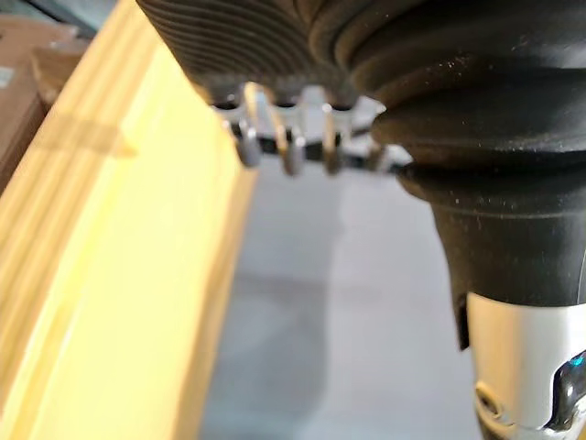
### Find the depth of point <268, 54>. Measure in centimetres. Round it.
8cm.

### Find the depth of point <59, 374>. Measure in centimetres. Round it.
14cm.

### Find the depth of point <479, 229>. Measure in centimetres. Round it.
6cm.

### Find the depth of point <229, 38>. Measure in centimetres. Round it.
8cm.

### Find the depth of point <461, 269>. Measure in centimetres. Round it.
6cm.

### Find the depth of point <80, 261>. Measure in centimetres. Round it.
16cm.

